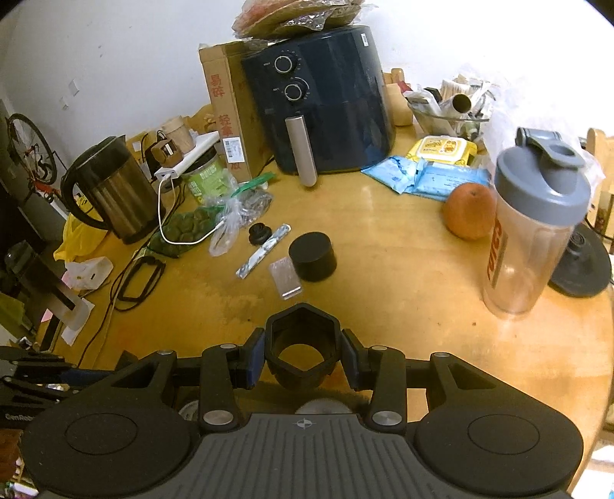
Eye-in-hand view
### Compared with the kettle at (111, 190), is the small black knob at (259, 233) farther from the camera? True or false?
False

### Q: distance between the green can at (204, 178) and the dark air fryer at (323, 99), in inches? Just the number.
11.7

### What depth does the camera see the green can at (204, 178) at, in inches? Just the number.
22.6

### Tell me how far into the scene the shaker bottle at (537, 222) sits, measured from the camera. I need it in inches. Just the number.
6.4

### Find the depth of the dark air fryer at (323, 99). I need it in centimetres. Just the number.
44.2

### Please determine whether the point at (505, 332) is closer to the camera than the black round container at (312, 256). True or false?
True

